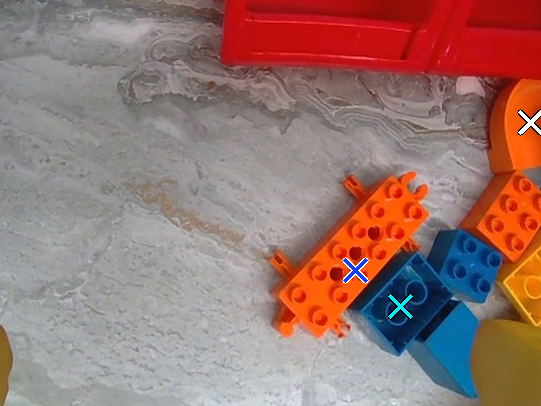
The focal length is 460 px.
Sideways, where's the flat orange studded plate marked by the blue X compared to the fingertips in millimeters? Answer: right 63 mm
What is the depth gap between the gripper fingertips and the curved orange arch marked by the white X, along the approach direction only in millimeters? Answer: approximately 211 mm
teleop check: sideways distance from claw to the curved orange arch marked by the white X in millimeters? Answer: right 186 mm
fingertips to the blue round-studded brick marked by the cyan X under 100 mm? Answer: no
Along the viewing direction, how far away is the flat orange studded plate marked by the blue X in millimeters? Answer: approximately 245 mm
